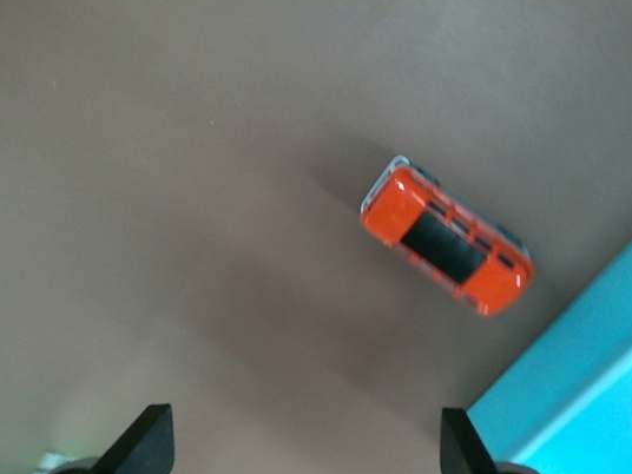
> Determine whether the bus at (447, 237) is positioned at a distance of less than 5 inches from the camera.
No
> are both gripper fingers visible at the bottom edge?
Yes, two dark fingertips show along the bottom edge.
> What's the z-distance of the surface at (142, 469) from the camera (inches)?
5.0 inches
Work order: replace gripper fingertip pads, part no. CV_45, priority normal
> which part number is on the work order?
The part number is CV_45.
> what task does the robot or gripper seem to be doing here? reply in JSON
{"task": "probably approaching a toy vehicle to pick it up"}
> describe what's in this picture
A wrist or gripper camera looks down at an orange toy van with a dark roof panel on a plain grey-brown surface, with a bright blue object at the lower right and two dark gripper tips at the bottom.
